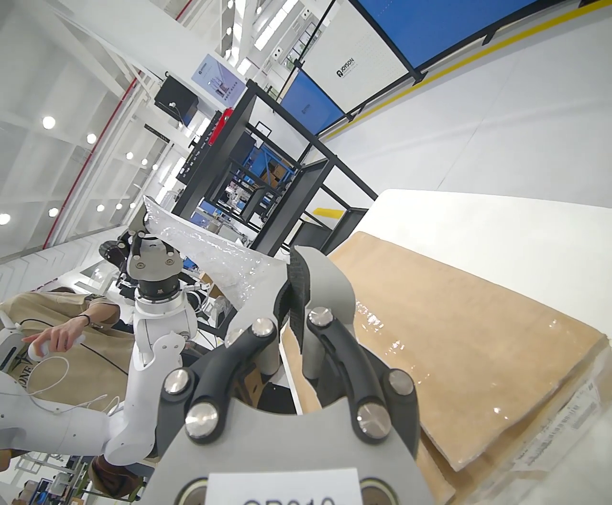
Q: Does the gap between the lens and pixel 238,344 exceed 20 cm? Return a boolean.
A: false
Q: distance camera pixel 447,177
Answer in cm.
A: Somewhere near 127.1 cm.
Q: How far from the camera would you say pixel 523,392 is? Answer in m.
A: Roughly 0.126 m from the viewpoint.
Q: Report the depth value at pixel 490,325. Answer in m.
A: Estimated at 0.165 m.
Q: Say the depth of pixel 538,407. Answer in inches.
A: Around 4.8 in.
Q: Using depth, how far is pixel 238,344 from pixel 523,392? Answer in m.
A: Close to 0.168 m.
